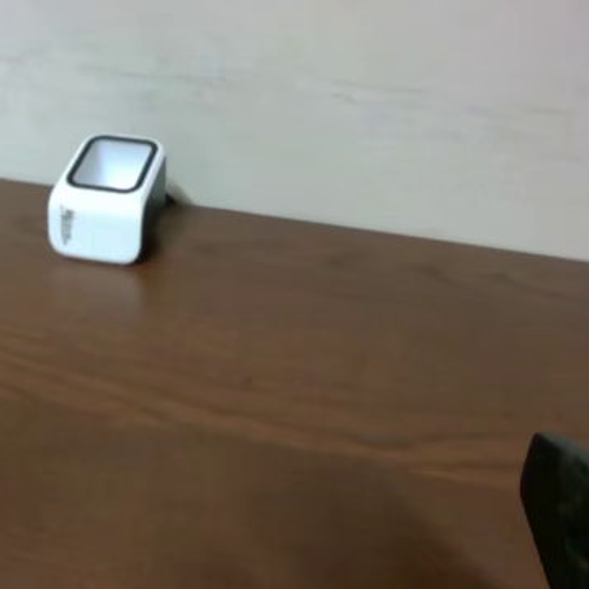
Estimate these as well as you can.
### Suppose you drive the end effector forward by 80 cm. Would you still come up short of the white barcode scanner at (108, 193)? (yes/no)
No

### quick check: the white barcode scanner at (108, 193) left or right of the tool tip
Left

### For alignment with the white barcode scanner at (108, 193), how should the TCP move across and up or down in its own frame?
12.3 cm to the left, then 4.2 cm down

